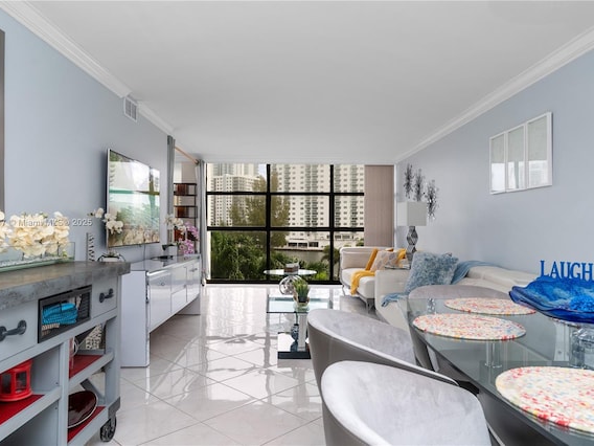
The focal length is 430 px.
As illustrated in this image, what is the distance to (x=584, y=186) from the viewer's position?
9.95ft

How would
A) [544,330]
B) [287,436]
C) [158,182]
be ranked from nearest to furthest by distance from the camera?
1. [544,330]
2. [287,436]
3. [158,182]

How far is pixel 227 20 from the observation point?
2.74 metres

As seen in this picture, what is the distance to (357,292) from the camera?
6.18 metres

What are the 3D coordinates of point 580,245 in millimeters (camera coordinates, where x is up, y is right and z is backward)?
(-159, 2010, -3071)

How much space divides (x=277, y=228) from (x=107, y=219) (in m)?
5.10

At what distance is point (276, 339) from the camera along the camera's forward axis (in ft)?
14.0

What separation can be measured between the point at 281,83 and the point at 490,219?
2515 millimetres

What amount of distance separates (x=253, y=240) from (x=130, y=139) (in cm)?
442

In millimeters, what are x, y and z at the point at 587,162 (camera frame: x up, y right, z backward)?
(415, 2004, -2996)

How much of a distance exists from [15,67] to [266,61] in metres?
1.70

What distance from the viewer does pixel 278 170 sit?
8.66 metres

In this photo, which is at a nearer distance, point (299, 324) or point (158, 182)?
point (299, 324)

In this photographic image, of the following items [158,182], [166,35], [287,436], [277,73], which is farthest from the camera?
[158,182]

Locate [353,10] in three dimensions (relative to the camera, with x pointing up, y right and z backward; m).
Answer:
(1.29, 0.35, -2.62)

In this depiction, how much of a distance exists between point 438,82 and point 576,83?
1.10 meters

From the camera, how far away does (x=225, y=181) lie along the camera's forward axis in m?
8.58

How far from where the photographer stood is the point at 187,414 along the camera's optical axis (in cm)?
259

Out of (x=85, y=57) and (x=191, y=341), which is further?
(x=191, y=341)

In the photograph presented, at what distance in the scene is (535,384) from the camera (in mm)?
1066

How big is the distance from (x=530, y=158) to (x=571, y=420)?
3296 millimetres

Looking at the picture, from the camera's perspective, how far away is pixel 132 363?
3473mm

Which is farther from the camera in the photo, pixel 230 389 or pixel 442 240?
pixel 442 240
